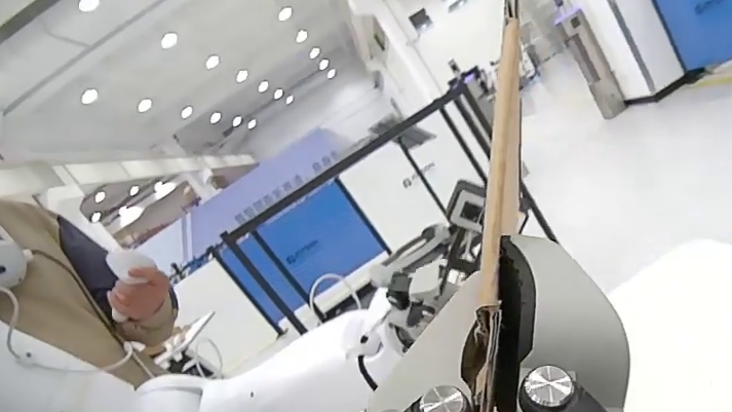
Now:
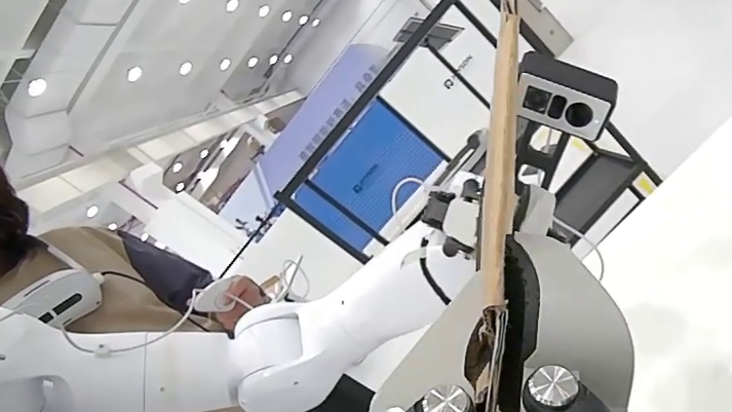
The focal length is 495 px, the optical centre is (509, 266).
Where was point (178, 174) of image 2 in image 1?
[98, 203]
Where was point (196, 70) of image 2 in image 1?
[155, 110]
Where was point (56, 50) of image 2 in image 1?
[17, 52]
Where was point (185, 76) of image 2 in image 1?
[141, 112]
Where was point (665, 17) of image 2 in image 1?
[613, 171]
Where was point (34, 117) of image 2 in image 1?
out of view
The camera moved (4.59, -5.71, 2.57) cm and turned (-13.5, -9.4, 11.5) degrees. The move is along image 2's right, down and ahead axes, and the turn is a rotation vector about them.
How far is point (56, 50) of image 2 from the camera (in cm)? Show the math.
Same point in image 1: (17, 52)
Lens distortion: too large to triangulate
Estimated depth ≈ 360.3 cm
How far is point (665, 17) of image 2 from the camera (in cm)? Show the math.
Same point in image 1: (613, 171)
Lens distortion: too large to triangulate
Estimated depth ≈ 324.7 cm
